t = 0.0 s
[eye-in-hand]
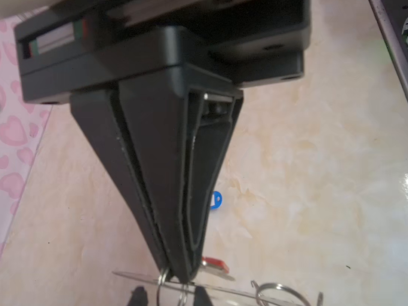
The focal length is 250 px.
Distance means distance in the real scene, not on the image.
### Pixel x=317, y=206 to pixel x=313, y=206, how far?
0.5 cm.

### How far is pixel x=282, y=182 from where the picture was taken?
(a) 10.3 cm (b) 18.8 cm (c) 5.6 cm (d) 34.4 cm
d

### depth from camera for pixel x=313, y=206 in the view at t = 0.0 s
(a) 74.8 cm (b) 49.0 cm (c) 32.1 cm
c

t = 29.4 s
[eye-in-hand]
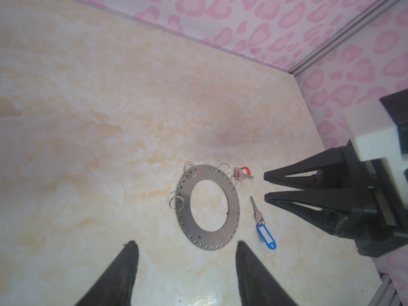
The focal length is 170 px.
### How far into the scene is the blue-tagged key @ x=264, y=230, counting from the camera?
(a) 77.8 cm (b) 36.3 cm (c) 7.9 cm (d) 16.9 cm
b

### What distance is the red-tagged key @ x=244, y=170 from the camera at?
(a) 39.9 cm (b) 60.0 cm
a

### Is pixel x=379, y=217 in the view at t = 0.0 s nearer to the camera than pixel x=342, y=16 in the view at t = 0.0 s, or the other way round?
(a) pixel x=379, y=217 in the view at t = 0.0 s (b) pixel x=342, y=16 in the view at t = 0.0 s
a

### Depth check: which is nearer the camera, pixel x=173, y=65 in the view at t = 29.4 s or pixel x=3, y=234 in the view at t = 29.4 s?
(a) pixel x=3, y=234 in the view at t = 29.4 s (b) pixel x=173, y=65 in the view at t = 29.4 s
a

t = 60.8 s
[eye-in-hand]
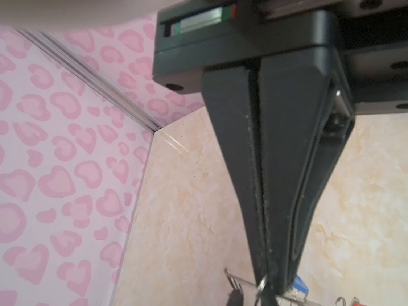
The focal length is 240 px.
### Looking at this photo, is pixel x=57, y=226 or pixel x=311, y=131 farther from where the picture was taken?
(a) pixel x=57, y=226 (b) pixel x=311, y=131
a

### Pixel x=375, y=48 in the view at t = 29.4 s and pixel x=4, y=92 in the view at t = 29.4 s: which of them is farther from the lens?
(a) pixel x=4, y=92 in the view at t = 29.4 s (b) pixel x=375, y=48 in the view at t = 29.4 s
b

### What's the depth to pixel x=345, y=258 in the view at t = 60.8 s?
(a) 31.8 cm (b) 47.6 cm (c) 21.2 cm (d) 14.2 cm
a

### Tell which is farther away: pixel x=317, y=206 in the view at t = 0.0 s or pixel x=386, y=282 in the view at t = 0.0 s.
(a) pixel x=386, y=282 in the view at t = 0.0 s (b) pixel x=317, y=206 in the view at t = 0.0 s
b

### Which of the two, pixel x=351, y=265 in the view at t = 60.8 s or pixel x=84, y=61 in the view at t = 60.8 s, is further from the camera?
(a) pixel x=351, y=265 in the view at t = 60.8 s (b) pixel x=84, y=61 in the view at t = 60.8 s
b

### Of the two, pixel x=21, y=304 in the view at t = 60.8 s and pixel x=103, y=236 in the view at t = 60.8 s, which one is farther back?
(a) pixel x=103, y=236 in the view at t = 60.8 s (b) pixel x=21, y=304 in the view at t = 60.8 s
a

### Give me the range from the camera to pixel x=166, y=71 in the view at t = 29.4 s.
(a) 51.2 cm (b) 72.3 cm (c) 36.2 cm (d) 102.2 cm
c

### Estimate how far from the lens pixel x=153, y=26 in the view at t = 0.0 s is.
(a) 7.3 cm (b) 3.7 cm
a

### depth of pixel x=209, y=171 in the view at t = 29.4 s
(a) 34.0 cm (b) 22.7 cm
a

